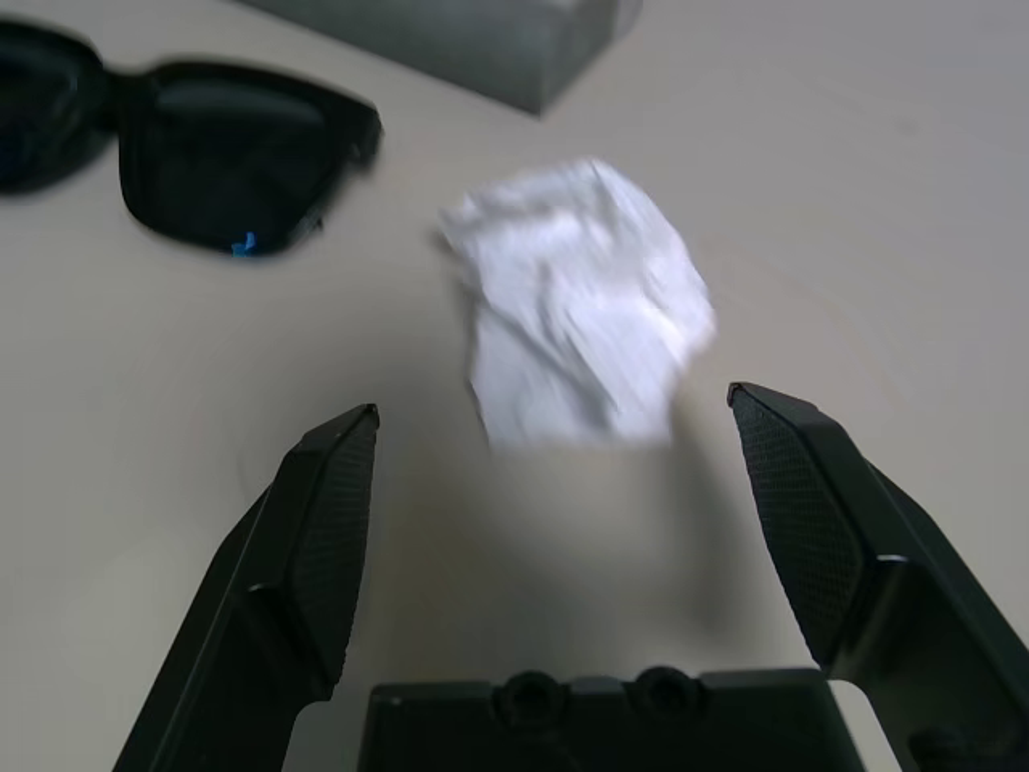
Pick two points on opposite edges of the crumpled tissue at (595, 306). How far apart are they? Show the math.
Real span ≈ 6.0 cm
Edges: (472, 331), (704, 285)
Apparent span = sqrt((704 - 472)^2 + (331 - 285)^2) = 237 px
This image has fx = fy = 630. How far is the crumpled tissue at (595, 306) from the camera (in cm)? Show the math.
Distance from the camera = focal length * real span / apparent span = 630 * 6.0 / 237 = 15.9 cm
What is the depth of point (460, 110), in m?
0.21
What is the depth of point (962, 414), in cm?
15.1
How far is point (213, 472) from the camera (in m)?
0.13
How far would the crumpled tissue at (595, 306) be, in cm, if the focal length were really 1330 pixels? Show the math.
Distance from the camera = focal length * real span / apparent span = 1330 * 6.0 / 237 = 33.7 cm
